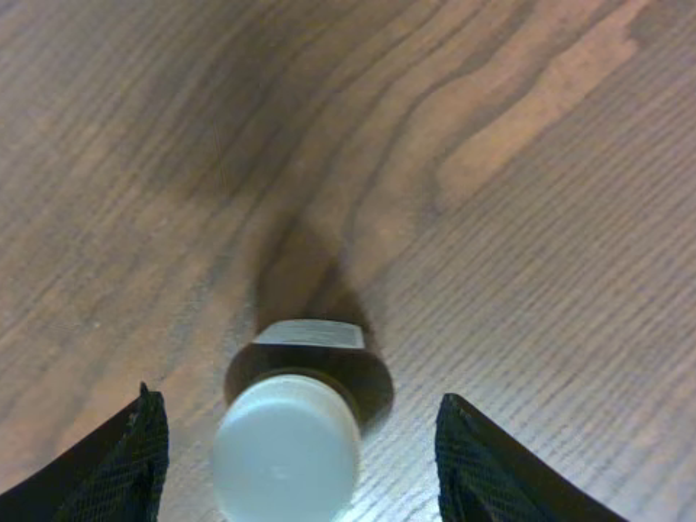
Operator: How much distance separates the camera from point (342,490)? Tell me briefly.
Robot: That's 8.8cm.
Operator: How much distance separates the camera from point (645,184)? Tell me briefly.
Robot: That's 20.0cm.
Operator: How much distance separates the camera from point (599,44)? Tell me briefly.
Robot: That's 20.1cm.
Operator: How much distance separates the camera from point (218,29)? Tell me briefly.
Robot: That's 20.3cm.
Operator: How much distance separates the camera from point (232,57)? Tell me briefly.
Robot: That's 20.3cm.
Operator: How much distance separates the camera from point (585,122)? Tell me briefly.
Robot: That's 20.0cm.
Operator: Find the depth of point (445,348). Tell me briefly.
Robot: About 20.0cm from the camera.
